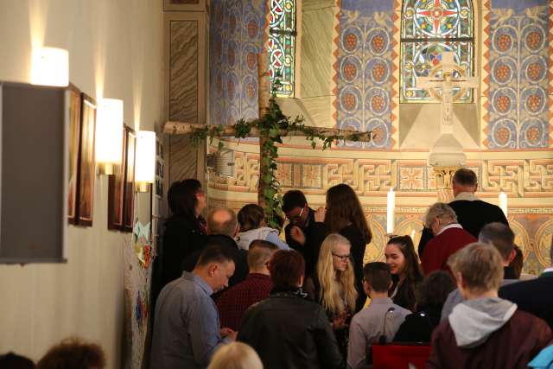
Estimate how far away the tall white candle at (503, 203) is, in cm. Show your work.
Edges: (504, 192), (505, 215)
True size: about 29.7 cm
Apparent size = sqrt((505 - 504)^2 + (215 - 192)^2) = 23 px
Focal length: about 1400 px
Distance from the camera = focal length * true size / apparent size = 1400 * 29.7 / 23 = 1807.8 cm
